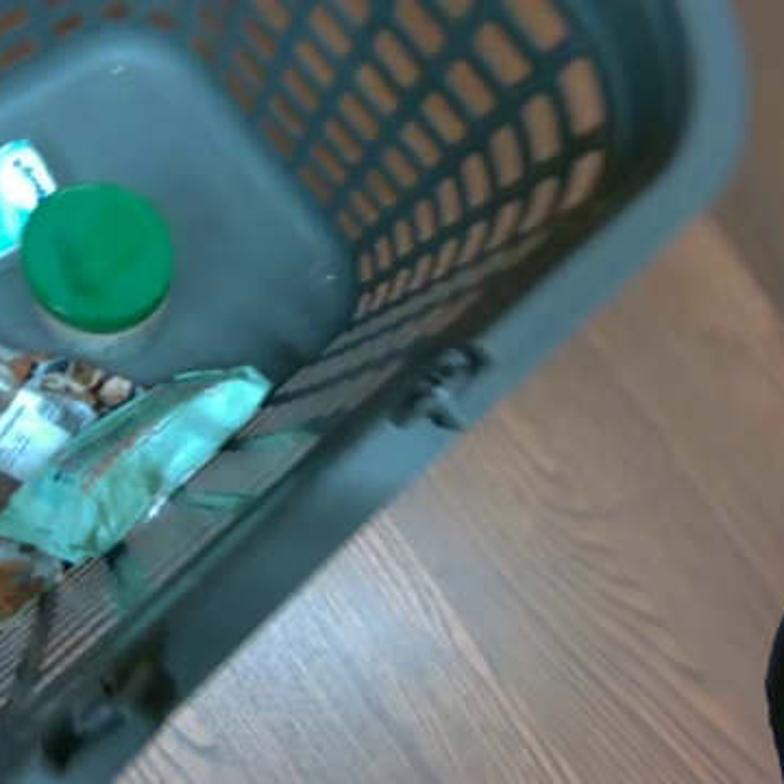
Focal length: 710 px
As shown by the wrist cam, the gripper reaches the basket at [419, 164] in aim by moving up.
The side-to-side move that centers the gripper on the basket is 3.5 cm right.
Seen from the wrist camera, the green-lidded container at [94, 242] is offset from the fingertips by 11.3 cm left.
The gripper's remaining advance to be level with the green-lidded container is 24.2 cm.
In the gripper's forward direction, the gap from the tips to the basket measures 28.5 cm.
